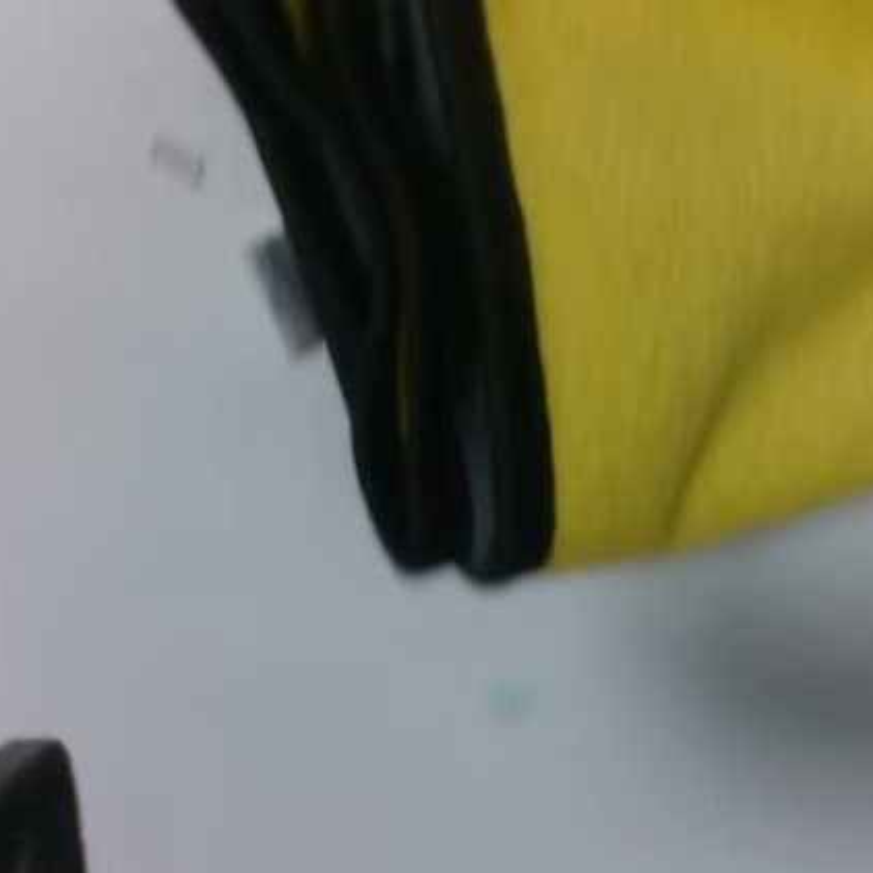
Operator: Exercise: find the lateral displacement from the fingertips to the small grey tag at 284,290.
Robot: Best guess: 48 millimetres to the left.
Operator: Please estimate how far the small grey tag at 284,290 lies ahead of the gripper tips along its pointing axis.
Robot: The small grey tag at 284,290: 136 millimetres.
